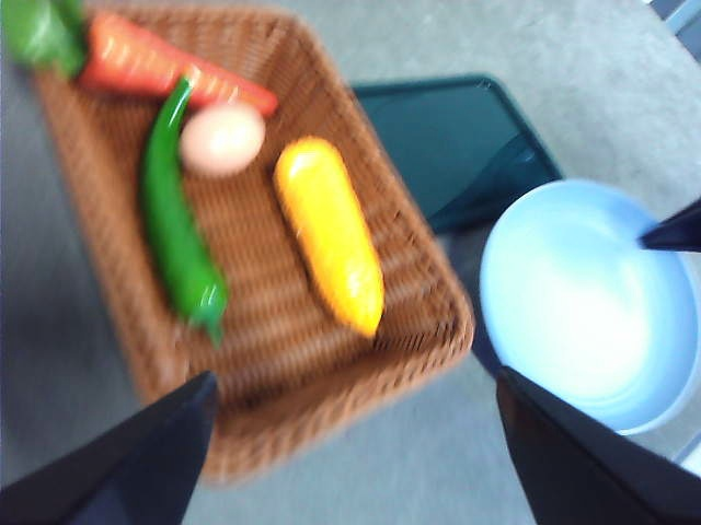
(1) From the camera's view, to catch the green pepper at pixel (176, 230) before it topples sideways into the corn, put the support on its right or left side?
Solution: right
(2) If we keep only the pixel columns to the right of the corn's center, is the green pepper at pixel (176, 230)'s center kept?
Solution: no
